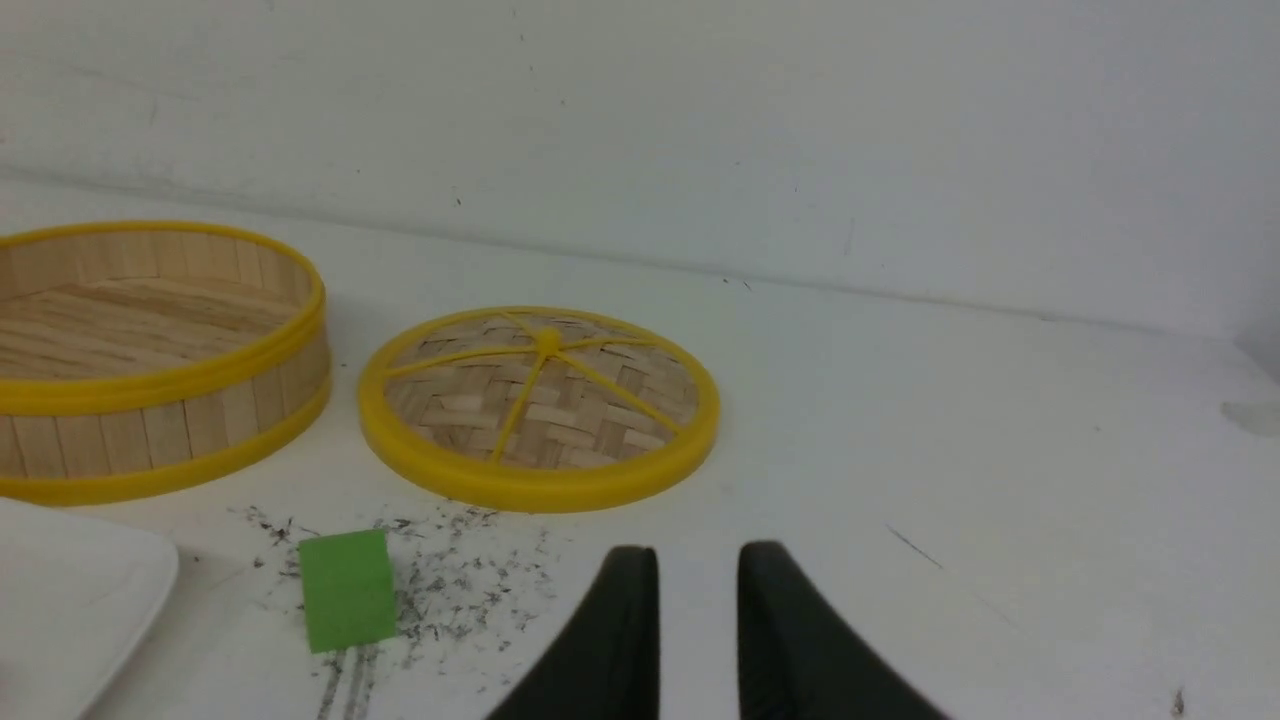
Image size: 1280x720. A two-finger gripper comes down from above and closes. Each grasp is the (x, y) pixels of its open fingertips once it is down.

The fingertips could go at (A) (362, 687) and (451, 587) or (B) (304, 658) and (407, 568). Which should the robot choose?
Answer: B

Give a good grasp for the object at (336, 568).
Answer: [[277, 618], [416, 593]]

